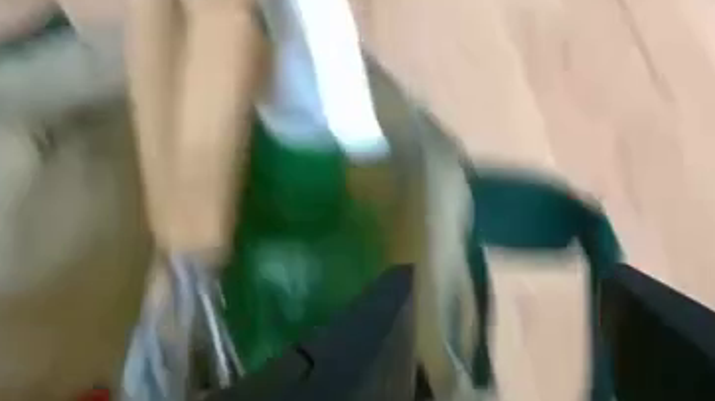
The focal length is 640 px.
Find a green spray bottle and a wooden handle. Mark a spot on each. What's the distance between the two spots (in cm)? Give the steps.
Green spray bottle: pixel (293, 196), depth ≈ 18.3 cm
Wooden handle: pixel (194, 78), depth ≈ 17.1 cm
Gap in the image plane ≈ 4.0 cm
Depth gap = 18.3 - 17.1 = 1.2 cm
Distance = sqrt(gap in the image plane^2 + depth gap^2) = sqrt(4.0^2 + 1.2^2) = 4.2 cm
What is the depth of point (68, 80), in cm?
18.7
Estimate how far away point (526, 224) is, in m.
0.184
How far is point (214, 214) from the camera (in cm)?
17.3
